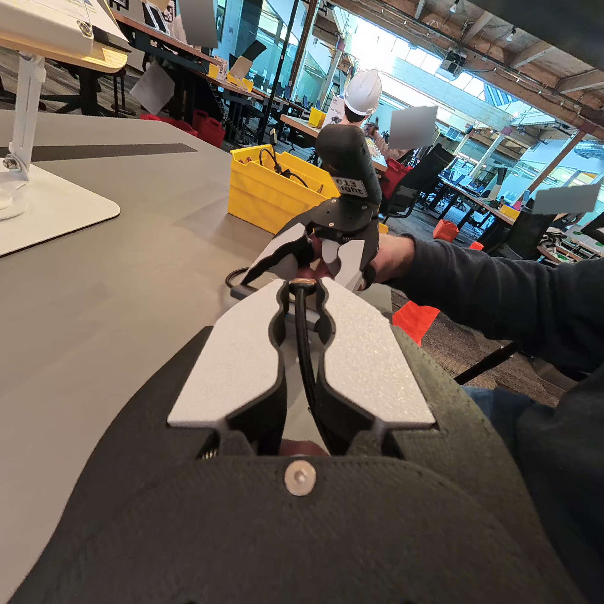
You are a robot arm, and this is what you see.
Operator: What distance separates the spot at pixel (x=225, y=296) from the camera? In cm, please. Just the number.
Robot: 30.1
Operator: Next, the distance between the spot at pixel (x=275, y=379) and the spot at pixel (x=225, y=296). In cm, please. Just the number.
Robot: 24.4
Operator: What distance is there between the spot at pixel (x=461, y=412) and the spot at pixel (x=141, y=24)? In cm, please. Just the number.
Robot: 266.6
